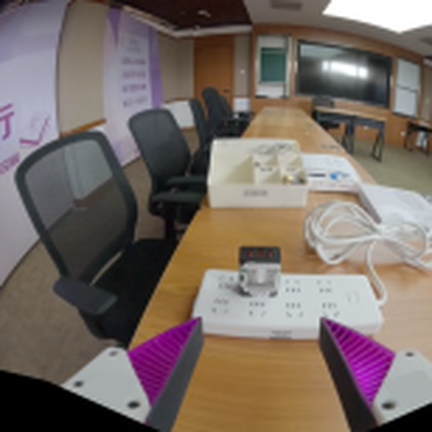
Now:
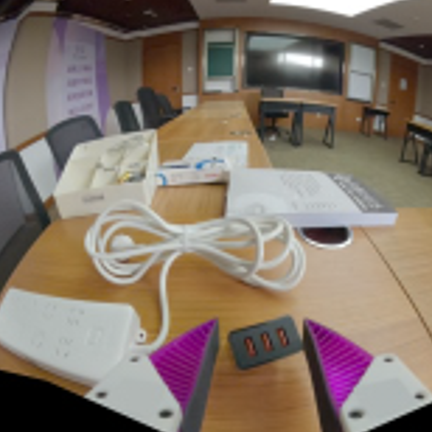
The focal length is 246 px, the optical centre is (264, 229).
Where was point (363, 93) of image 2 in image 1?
[408, 109]
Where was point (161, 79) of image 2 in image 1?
[213, 80]
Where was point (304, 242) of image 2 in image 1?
hidden
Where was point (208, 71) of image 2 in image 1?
[261, 76]
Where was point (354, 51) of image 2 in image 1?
[401, 66]
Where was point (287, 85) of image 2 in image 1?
[336, 95]
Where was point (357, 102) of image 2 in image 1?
[403, 117]
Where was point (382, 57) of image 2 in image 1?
[427, 74]
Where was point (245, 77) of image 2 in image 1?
[297, 84]
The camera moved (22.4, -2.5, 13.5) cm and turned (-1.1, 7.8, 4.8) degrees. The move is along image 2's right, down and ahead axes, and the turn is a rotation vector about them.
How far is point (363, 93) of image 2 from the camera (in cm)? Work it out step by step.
Match in image 1: (408, 109)
Lens distortion: too large to triangulate
Depth by eye ~ 506.5 cm
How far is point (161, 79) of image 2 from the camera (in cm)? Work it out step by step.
Match in image 1: (213, 80)
Lens distortion: too large to triangulate
Depth by eye ~ 440.2 cm
